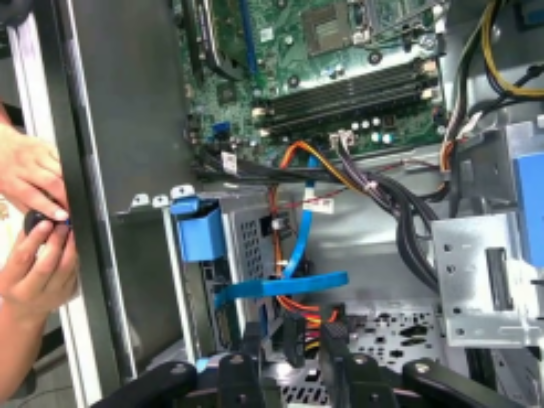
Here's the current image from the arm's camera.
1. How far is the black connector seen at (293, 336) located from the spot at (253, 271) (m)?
~0.082 m
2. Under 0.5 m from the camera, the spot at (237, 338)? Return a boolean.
True
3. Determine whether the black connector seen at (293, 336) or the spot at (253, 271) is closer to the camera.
The black connector seen at (293, 336)
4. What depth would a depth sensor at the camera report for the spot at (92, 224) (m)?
~0.219 m
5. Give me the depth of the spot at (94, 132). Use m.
~0.222 m
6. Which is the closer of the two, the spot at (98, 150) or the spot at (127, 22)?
The spot at (98, 150)
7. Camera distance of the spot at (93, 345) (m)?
~0.226 m
